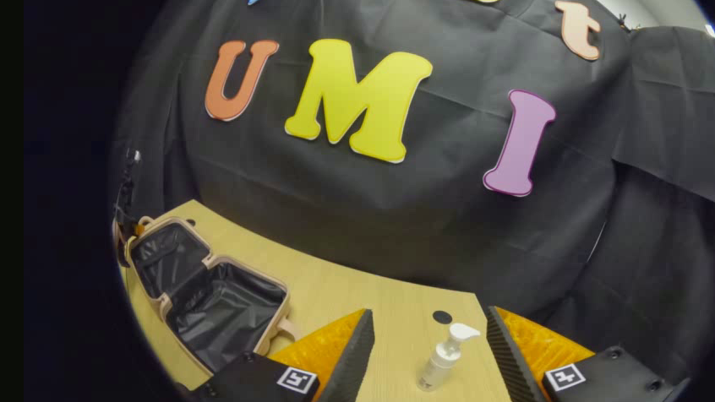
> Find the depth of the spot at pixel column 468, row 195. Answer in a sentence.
From the viewpoint of this photo, the spot at pixel column 468, row 195 is 71.4 centimetres away.
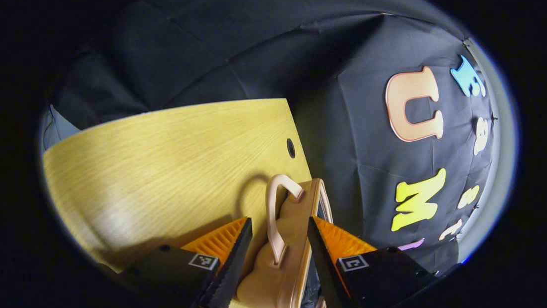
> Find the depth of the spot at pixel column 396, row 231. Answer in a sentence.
From the viewpoint of this photo, the spot at pixel column 396, row 231 is 54.4 centimetres away.
